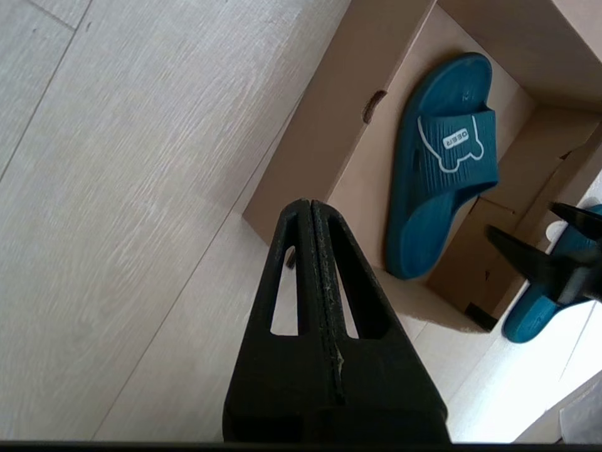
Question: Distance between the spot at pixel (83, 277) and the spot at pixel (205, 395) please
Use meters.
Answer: 0.215m

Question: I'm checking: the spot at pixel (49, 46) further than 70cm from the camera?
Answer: no

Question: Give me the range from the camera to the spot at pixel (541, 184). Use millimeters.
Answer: 520mm

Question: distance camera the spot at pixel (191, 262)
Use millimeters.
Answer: 412mm

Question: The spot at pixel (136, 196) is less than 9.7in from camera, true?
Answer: no

